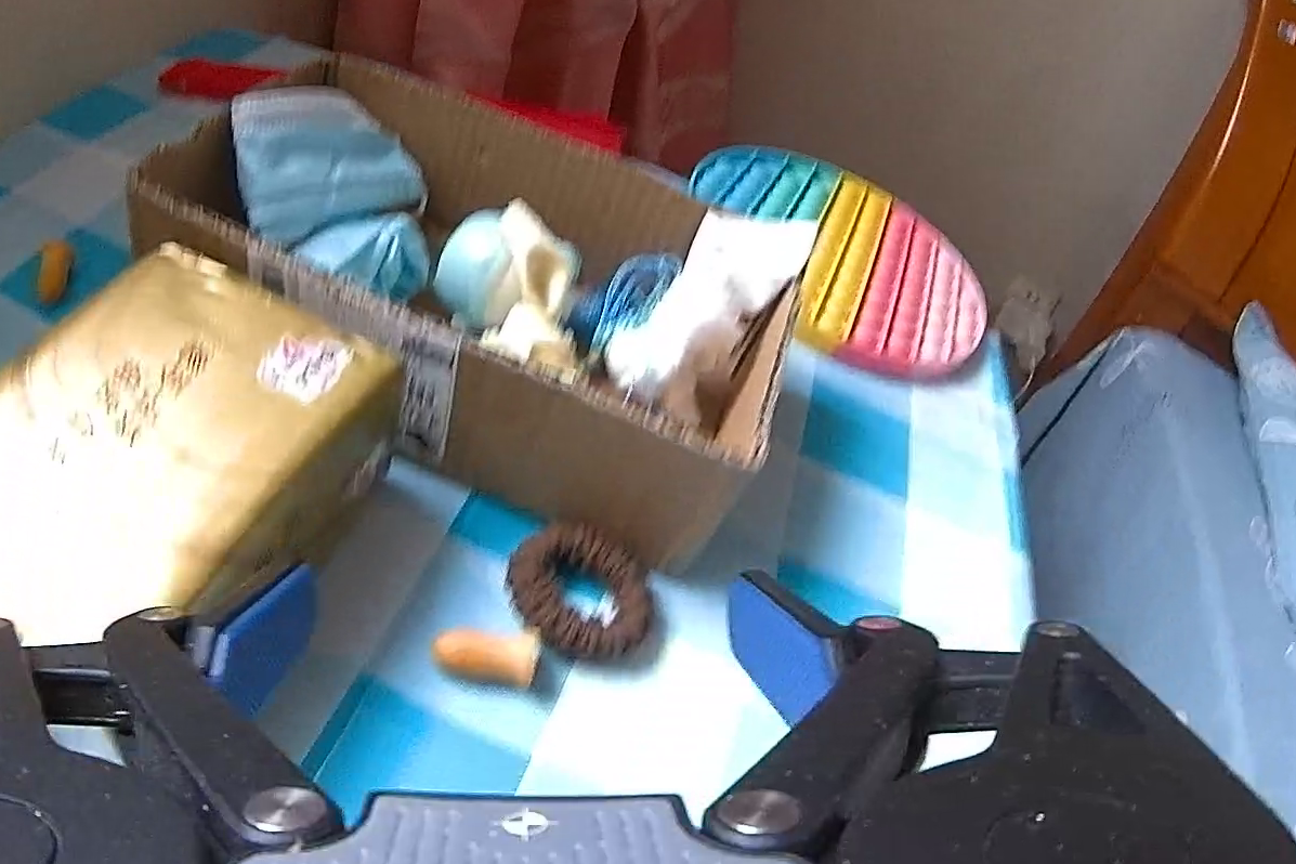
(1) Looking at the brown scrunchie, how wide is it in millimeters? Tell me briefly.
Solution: 48 mm wide.
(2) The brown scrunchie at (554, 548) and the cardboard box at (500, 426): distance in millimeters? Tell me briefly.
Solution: approx 42 mm
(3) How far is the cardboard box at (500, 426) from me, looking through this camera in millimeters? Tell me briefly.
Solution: Looks like 246 mm.
